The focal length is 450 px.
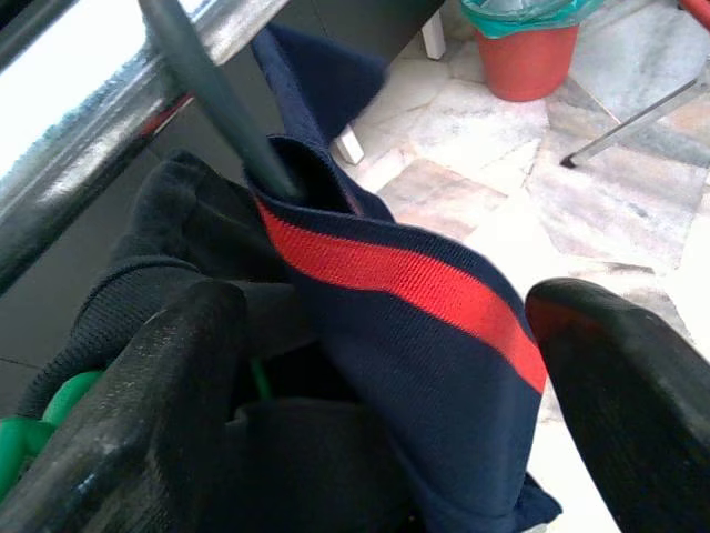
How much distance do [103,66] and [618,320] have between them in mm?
101

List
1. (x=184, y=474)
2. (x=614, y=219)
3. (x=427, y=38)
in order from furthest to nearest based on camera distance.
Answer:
(x=427, y=38)
(x=614, y=219)
(x=184, y=474)

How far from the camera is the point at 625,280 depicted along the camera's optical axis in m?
0.778

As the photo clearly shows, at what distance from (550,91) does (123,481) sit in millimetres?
1079

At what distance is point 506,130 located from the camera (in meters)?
0.967

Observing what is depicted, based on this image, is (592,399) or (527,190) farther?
(527,190)

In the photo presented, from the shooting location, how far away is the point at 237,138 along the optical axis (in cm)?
8.4

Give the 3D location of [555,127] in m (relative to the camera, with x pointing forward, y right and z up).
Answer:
(0.939, 0.409, 0.286)

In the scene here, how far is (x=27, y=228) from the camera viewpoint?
0.084m

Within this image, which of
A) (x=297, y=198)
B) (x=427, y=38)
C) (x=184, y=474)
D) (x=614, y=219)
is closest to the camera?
(x=184, y=474)

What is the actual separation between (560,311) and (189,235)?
11.4 cm

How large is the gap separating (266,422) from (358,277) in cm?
4.6

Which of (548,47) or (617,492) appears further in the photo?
(548,47)

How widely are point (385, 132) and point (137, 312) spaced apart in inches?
39.53

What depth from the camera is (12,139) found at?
0.080 metres

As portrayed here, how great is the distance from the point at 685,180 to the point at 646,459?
965 millimetres

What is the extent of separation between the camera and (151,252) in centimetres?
13.2

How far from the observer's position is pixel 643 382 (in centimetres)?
6.3

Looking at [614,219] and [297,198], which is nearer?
[297,198]

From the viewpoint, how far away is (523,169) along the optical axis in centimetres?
91.9

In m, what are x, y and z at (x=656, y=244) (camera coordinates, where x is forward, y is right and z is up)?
(0.792, 0.524, 0.032)

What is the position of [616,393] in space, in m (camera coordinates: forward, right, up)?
(0.069, 0.040, -0.020)

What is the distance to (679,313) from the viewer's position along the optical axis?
0.734 metres
